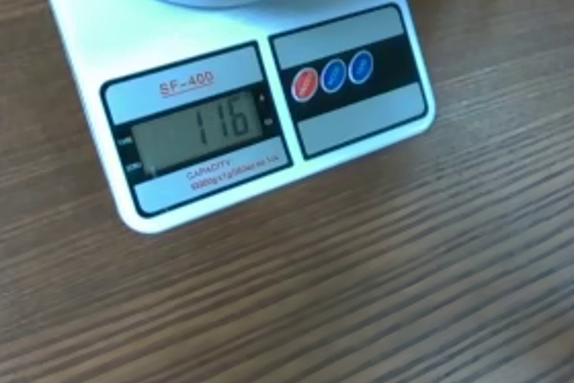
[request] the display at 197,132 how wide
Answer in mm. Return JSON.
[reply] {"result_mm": 20}
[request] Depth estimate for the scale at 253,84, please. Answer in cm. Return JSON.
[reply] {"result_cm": 27.9}
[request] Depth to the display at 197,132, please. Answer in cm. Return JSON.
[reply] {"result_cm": 26.9}
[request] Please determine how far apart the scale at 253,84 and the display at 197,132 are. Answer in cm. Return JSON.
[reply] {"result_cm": 3.1}
